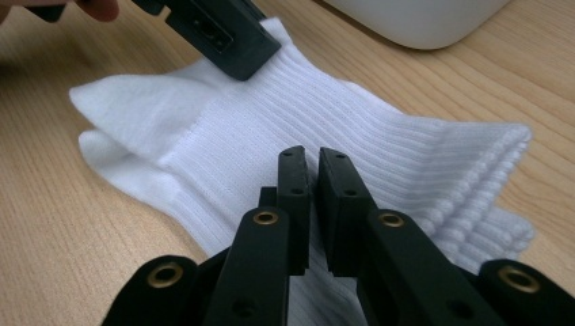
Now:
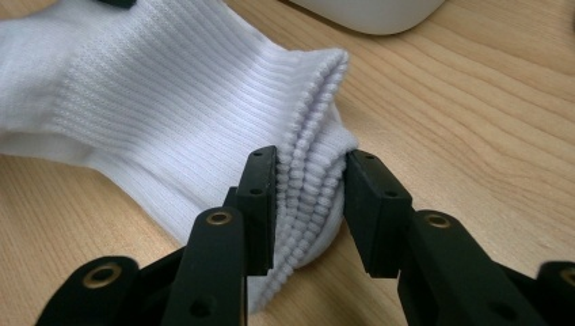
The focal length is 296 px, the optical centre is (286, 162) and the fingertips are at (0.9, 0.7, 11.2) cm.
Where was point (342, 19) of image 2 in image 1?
[381, 29]
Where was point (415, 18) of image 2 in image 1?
[452, 37]
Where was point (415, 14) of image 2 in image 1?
[453, 33]
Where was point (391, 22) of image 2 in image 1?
[429, 38]
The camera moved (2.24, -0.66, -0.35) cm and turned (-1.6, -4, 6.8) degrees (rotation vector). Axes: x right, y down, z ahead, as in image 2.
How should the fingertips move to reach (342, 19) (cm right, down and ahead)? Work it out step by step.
In image 1: (381, 29)
Lens distortion: small
Without the rotation = (381, 29) rotated by (1.6, 4, -6.8) degrees = (388, 4)
Parallax in x = 388 - 342 = 46 px
Pixels from centre = 388 - 286 = 102 px
Depth = (focal length * move right - pixels from centre * move ahead) / parallax = (296 * 2.24 - 102 * (-0.35)) / 46 = (663.04 - (-35.7)) / 46 = 698.74 / 46 = 15.2 cm
Right of the camera = (x - centre x) * depth / focal length = (342 - 286) * 15.2 / 296 = 2.9 cm
Down from the camera = (y - centre y) * depth / focal length = (19 - 162) * 15.2 / 296 = -7.3 cm
Offset = (right, down, depth) - fingertips = (2.9, -7.3, 15.2) - (0.9, 0.7, 11.2) = (2.0, -8.0, 4.0) cm
Between the fingers? no
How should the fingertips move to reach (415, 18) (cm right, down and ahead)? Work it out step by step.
In image 1: (452, 37)
Lens distortion: small
Without the rotation = (452, 37) rotated by (1.6, 4, -6.8) degrees = (465, 0)
Parallax in x = 465 - 415 = 50 px
Pixels from centre = 465 - 286 = 179 px
Depth = (focal length * move right - pixels from centre * move ahead) / parallax = (296 * 2.24 - 179 * (-0.35)) / 50 = (663.04 - (-62.65)) / 50 = 725.69 / 50 = 14.5 cm
Right of the camera = (x - centre x) * depth / focal length = (415 - 286) * 14.5 / 296 = 6.3 cm
Down from the camera = (y - centre y) * depth / focal length = (18 - 162) * 14.5 / 296 = -7.1 cm
Offset = (right, down, depth) - fingertips = (6.3, -7.1, 14.5) - (0.9, 0.7, 11.2) = (5.4, -7.8, 3.3) cm
Between the fingers? no
